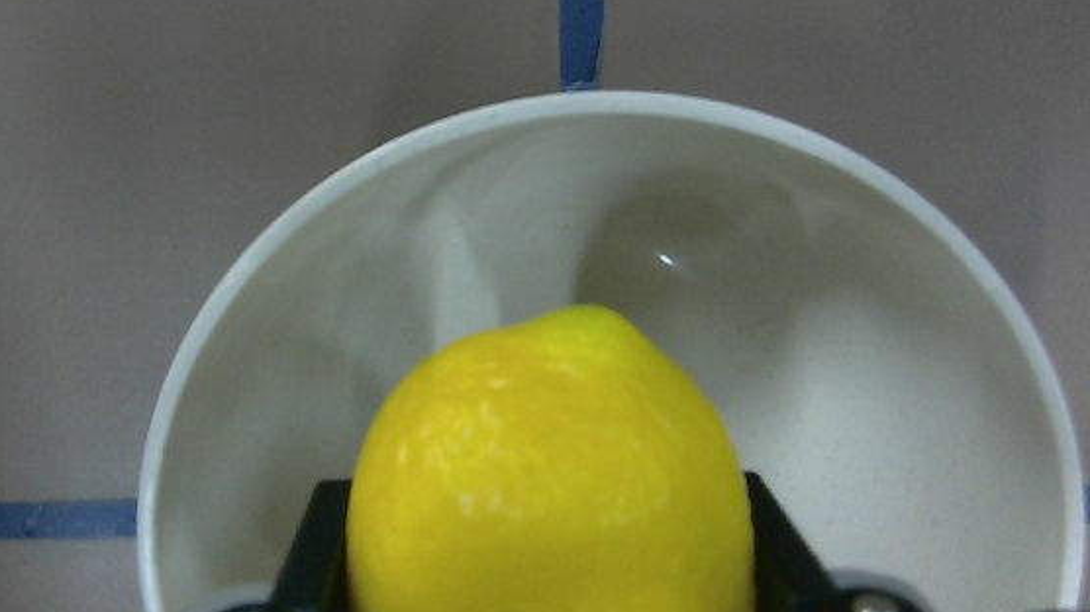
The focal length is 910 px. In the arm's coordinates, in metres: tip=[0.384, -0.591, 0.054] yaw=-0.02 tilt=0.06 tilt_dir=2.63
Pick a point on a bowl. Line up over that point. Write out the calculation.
Bowl: at (438, 230)
Going straight down, the gripper lands at: (533, 520)
Offset right in the picture ~ -0.020 m
Offset up in the picture ~ 0.045 m
Picture right, in the arm's axes = (cos(yaw), sin(yaw)) = (cos(-0.02), sin(-0.02)) = (1.000, -0.020)
Picture up, in the arm's axes = (-sin(yaw), cos(yaw)) = (0.020, 1.000)
Move = offset right * picture right + offset up * picture up = -0.020 * (1.000, -0.020) + 0.045 * (0.020, 1.000) = (-0.019, 0.045) m
New position = tip + move = (0.384, -0.591) + (-0.019, 0.045) = (0.365, -0.546) m
Distance to move = sqrt((-0.019)**2 + 0.045**2) = 0.049 m
Already lined up (within 0.02 m)? 0.049 >= 0.02, so no
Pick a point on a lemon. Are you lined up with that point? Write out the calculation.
Lemon: at (551, 507)
Going straight down, the gripper lands at: (533, 520)
Offset right in the picture ~ 0.003 m
Offset up in the picture ~ 0.013 m
Picture right, in the arm's axes = (cos(yaw), sin(yaw)) = (cos(-0.02), sin(-0.02)) = (1.000, -0.020)
Picture up, in the arm's axes = (-sin(yaw), cos(yaw)) = (0.020, 1.000)
Move = offset right * picture right + offset up * picture up = 0.003 * (1.000, -0.020) + 0.013 * (0.020, 1.000) = (0.003, 0.013) m
New position = tip + move = (0.384, -0.591) + (0.003, 0.013) = (0.387, -0.578) m
Distance to move = sqrt(0.003**2 + 0.013**2) = 0.013 m
Lined up (within 0.02 m)? 0.013 < 0.02, so yes
